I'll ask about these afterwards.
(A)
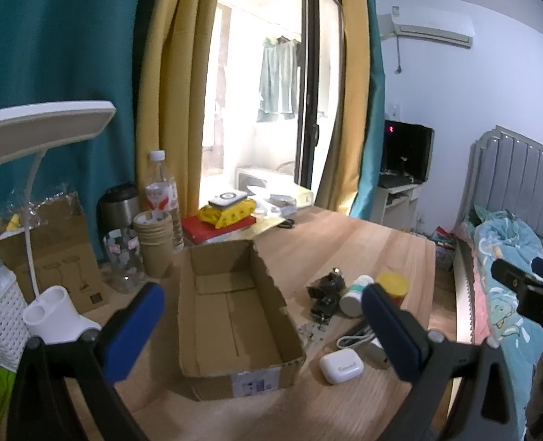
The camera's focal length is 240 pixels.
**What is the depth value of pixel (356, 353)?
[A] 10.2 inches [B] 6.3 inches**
A

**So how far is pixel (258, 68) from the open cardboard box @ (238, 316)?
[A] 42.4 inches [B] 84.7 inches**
B

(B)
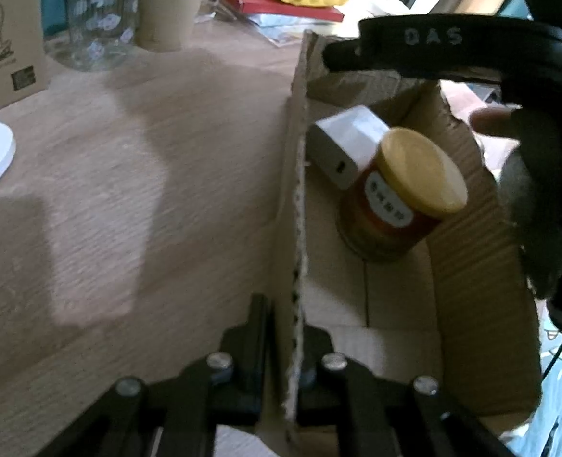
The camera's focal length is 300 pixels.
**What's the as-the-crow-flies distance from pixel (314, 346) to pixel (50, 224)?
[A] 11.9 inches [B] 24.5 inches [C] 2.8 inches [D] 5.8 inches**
D

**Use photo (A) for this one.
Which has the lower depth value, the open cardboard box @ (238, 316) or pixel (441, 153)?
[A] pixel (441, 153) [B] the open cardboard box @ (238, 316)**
B

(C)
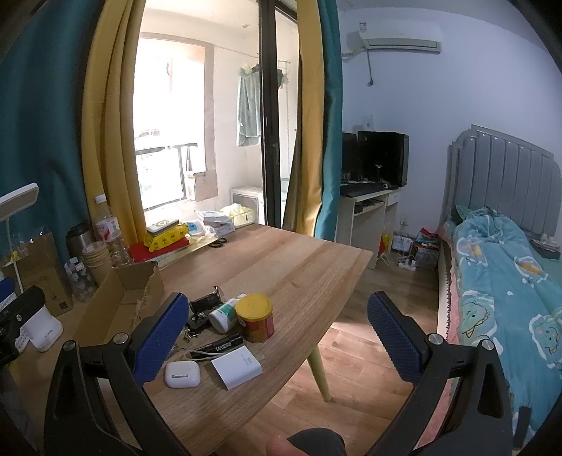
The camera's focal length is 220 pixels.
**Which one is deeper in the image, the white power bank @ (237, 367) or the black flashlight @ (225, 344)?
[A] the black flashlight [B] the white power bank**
A

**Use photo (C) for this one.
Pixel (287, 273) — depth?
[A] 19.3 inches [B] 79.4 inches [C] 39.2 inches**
A

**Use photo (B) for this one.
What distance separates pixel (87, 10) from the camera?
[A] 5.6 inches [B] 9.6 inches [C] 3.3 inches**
A

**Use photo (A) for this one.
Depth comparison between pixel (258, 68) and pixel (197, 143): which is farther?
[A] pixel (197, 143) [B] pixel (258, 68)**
B

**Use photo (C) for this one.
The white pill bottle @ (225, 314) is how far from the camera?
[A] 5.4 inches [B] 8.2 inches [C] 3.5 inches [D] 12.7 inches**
D

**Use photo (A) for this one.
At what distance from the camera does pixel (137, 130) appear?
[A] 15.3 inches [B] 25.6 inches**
A

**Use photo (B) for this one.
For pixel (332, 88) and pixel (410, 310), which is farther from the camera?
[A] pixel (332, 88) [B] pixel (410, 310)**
A

